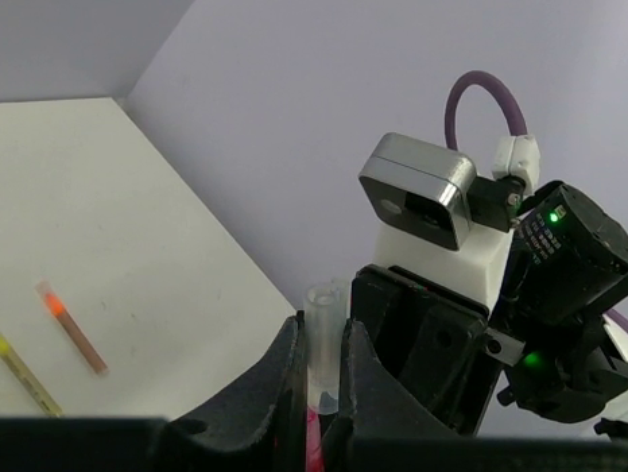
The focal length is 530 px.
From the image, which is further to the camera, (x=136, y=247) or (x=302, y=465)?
(x=136, y=247)

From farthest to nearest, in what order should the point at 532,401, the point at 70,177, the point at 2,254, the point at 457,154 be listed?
the point at 70,177
the point at 2,254
the point at 532,401
the point at 457,154

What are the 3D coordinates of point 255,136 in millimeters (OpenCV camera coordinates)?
(-92, -157, 863)

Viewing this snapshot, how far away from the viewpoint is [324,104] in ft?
2.652

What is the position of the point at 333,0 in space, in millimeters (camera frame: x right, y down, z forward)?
(29, -332, 765)

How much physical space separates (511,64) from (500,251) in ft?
1.882

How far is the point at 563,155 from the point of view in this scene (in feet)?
2.316

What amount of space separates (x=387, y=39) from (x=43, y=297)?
547mm

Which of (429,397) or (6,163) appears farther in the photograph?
(6,163)

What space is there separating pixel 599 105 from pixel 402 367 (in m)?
0.613

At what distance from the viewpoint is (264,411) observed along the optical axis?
82mm

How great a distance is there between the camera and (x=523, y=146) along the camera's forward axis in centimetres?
20.0

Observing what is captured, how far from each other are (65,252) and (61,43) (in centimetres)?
27.8

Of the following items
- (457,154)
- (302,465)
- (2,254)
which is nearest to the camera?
(302,465)

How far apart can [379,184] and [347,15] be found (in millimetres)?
628

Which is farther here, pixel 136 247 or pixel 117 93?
pixel 117 93

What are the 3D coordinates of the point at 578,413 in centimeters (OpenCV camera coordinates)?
(16.3, 10.9, 30.6)

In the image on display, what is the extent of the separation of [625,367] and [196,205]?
680mm

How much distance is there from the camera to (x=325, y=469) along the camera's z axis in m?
0.198

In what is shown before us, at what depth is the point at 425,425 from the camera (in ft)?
0.253

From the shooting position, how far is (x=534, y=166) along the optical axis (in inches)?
7.98

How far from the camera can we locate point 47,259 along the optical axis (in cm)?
60.9

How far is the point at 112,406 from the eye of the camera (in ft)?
1.795
